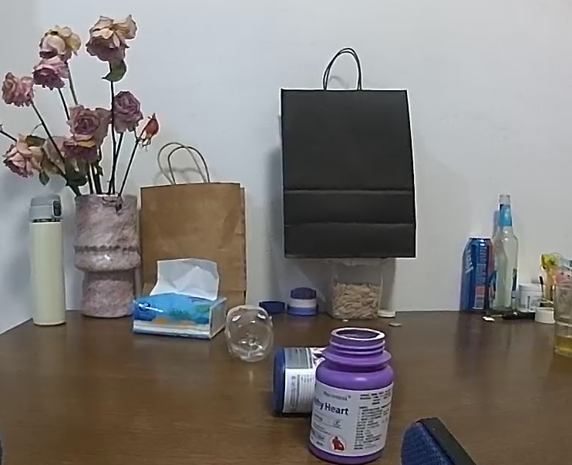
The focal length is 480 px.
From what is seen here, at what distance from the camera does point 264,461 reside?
1.111ft

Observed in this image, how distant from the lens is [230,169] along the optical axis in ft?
3.206

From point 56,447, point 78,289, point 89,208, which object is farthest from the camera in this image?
point 78,289

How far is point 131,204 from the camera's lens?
877 millimetres

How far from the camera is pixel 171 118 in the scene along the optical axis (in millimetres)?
960

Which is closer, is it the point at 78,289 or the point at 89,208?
the point at 89,208

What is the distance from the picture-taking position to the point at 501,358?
25.27 inches

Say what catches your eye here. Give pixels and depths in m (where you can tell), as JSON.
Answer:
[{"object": "tissue box", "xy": [179, 312], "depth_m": 0.717}, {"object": "brown table", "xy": [126, 455], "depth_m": 0.331}, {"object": "small clear glass cup", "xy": [249, 331]}, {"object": "upright open purple bottle", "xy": [349, 399], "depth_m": 0.334}]

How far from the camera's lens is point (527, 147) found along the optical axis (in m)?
1.060

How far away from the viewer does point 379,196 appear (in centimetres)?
87.7

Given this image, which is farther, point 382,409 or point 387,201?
point 387,201

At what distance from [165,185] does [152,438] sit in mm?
669

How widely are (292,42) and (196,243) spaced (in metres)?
0.486

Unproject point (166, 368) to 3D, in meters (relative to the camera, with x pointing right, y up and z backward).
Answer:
(-0.147, -0.168, -0.560)

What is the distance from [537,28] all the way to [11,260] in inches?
56.58

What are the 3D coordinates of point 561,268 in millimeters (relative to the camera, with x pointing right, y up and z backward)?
(672, -67, -1008)

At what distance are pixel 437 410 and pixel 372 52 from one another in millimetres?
808

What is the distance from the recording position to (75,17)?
930 millimetres
